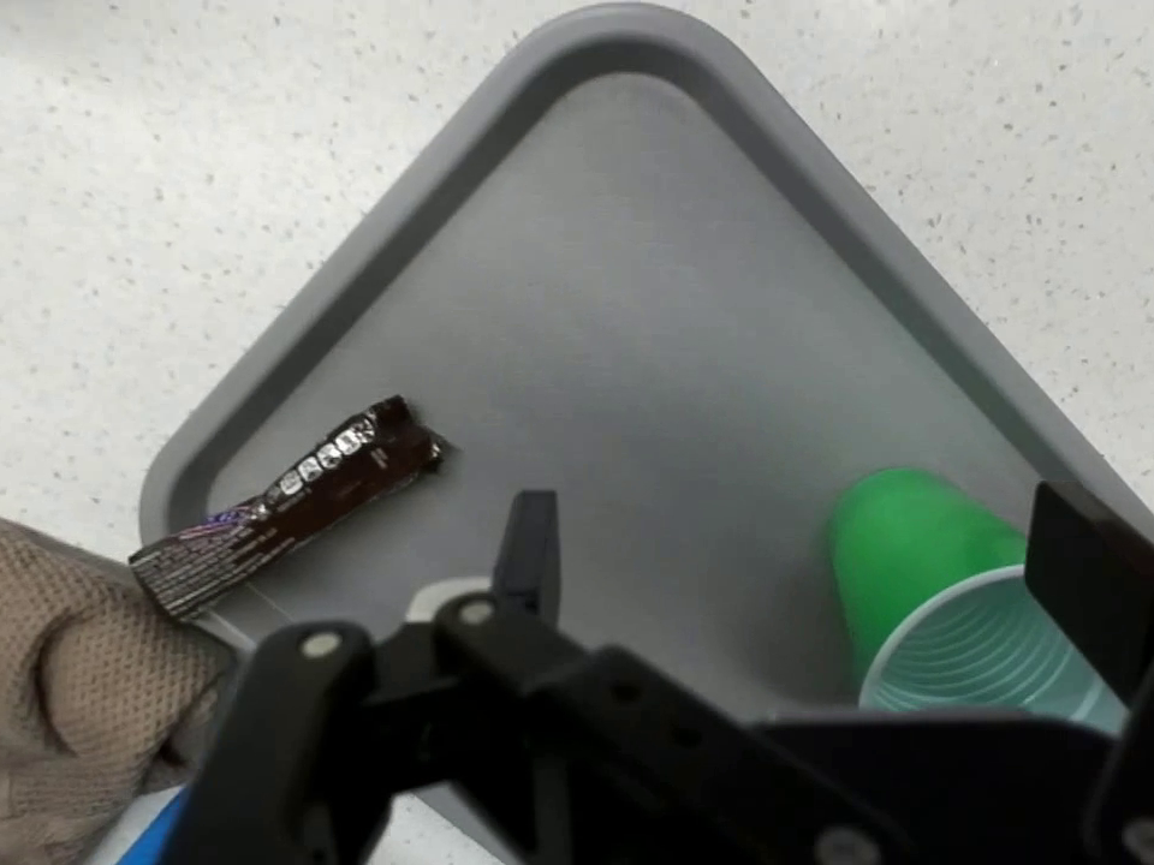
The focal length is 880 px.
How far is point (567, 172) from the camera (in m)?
0.315
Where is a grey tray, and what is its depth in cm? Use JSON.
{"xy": [623, 312], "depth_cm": 33.1}
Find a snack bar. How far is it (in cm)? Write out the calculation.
Location: (303, 503)
Endpoints: (148, 593), (422, 425)
Span in pixels = sqrt((422 - 148)**2 + (593 - 425)**2) = 321 px
Real span ~ 12.0 cm
Depth = focal length * real span / span in pixels = 880 * 12.0 / 321 = 32.9 cm
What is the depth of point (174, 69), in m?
0.307
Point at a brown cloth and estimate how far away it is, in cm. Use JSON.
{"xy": [7, 638], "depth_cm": 31.7}
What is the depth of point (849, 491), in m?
0.347
